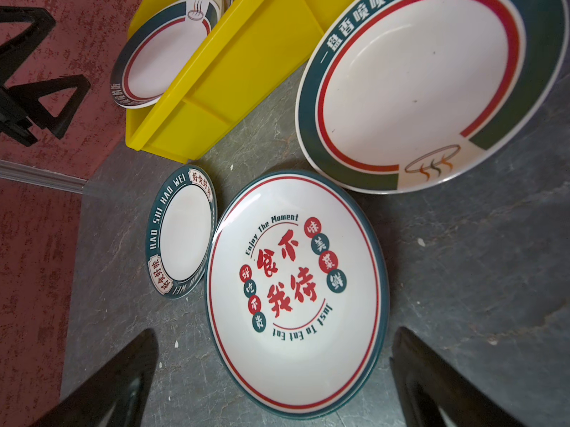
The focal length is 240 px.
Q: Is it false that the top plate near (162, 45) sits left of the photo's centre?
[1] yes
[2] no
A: 2
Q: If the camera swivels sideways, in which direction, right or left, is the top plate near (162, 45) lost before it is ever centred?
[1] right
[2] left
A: 1
